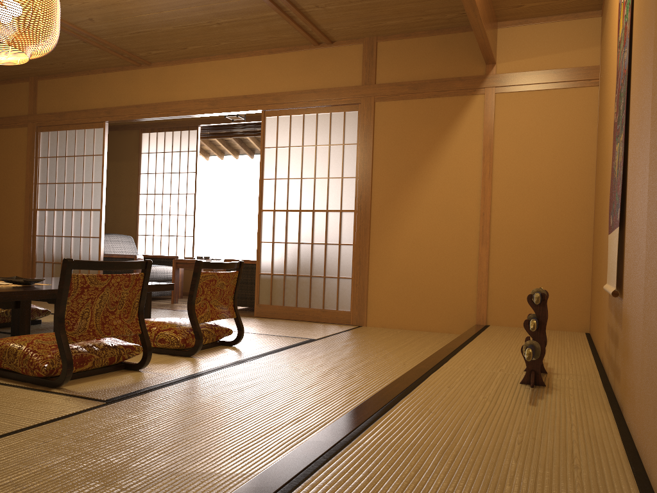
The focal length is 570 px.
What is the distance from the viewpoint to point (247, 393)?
7.90ft

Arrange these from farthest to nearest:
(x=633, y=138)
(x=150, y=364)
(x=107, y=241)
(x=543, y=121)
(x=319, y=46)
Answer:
(x=107, y=241), (x=319, y=46), (x=543, y=121), (x=150, y=364), (x=633, y=138)

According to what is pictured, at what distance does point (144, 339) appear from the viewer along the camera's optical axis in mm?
2742

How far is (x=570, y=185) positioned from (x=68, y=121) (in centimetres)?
516

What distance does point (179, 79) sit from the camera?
569cm

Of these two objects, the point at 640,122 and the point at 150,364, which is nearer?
the point at 640,122

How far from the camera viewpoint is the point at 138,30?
4.96 metres

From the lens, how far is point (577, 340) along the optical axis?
3812 mm

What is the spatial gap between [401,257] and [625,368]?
2.94 metres

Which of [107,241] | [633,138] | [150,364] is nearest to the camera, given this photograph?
[633,138]

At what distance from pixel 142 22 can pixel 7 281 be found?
254cm

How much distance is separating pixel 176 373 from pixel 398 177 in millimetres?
2756

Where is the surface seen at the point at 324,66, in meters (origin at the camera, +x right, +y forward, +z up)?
(-0.03, 5.09, 1.71)

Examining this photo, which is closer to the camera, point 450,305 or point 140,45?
point 450,305

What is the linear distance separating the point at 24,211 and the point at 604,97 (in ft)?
19.6

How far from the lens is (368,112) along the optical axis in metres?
4.92

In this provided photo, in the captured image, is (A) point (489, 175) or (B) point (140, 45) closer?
(A) point (489, 175)

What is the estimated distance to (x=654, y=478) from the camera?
1295mm

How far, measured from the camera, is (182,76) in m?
5.67

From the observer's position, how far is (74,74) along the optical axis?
621 cm

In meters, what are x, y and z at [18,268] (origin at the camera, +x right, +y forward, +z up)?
(-3.54, 6.51, -0.12)

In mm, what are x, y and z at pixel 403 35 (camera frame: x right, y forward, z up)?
(637, 4810, 1878)

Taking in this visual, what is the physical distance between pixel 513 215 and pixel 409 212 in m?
0.83
